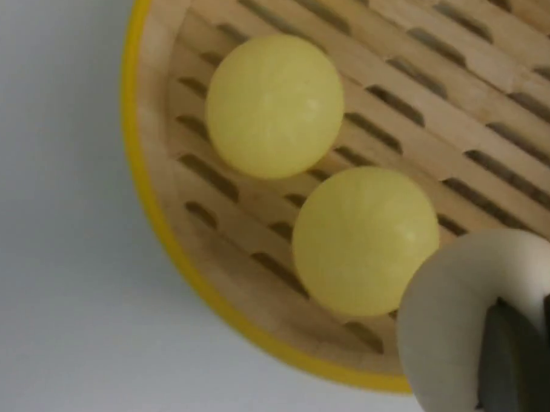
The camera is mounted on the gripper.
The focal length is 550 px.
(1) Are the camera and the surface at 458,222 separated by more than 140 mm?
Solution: yes
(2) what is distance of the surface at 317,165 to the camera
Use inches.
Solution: Roughly 9.2 in.
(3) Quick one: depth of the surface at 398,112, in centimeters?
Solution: Roughly 23.3 cm.
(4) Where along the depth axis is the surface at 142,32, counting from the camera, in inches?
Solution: The depth is 8.8 in.
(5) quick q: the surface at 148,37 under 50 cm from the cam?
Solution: yes
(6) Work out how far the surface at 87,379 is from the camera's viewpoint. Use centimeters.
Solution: Its depth is about 27.8 cm.
